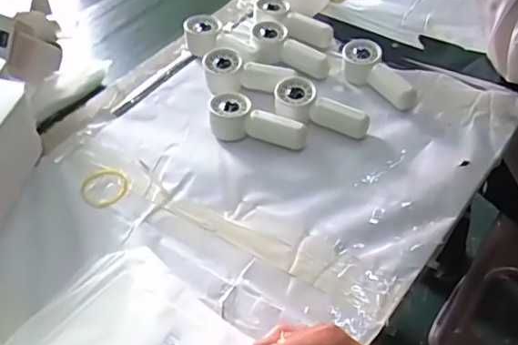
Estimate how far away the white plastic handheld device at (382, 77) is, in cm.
65.7
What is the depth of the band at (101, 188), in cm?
56.6
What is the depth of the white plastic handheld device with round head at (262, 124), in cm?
60.7
